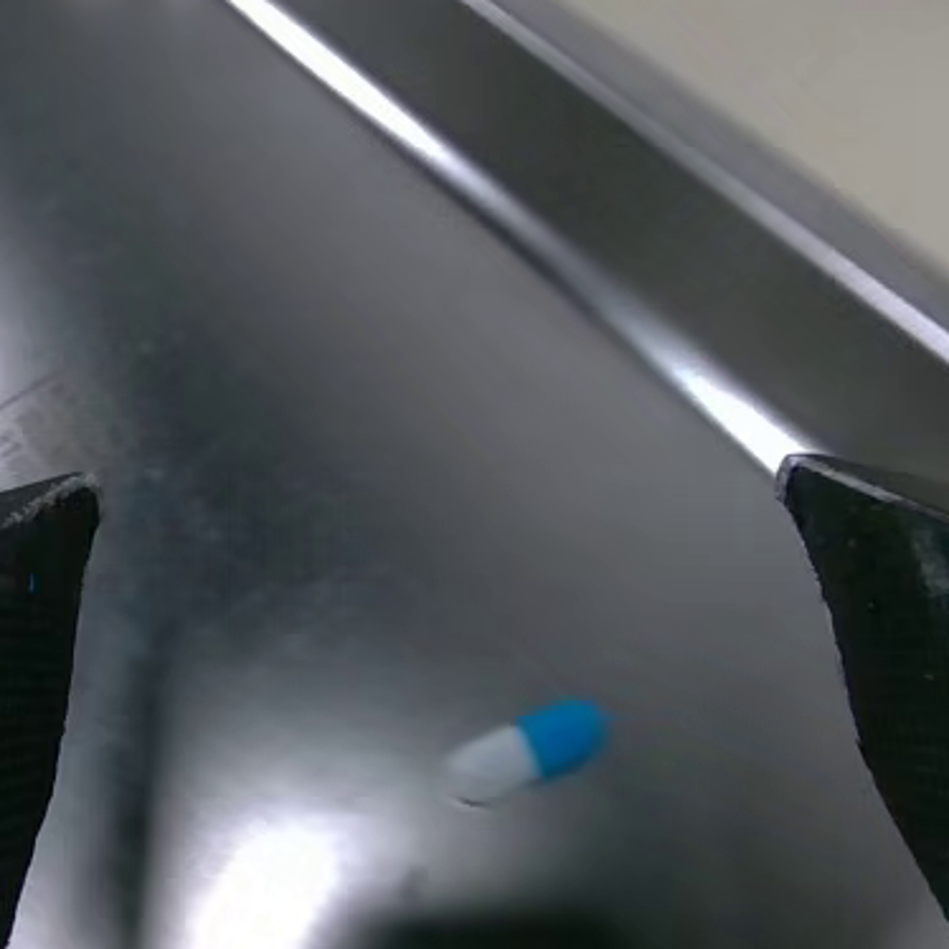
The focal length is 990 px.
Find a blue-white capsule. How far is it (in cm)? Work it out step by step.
Pixel: (559, 737)
Endpoints: (448, 781), (605, 721)
Apparent size = sqrt((605 - 448)^2 + (781 - 721)^2) = 168 px
Actual size ≈ 2.1 cm
Depth = focal length * actual size / apparent size = 990 * 2.1 / 168 = 12.4 cm
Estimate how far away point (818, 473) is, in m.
0.09
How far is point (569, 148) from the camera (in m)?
0.16
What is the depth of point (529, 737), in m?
0.12
